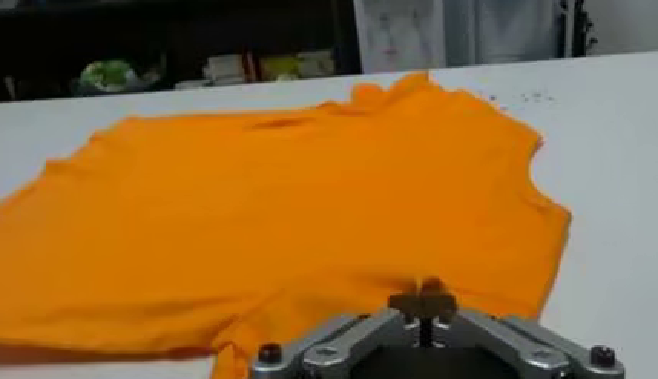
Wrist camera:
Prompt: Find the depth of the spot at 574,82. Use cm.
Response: about 62.6 cm

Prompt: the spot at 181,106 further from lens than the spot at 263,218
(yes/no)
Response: yes

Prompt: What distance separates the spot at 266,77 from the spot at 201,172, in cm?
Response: about 165.8 cm

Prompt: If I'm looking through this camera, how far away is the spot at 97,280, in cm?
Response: about 40.1 cm

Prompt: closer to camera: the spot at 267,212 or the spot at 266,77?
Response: the spot at 267,212

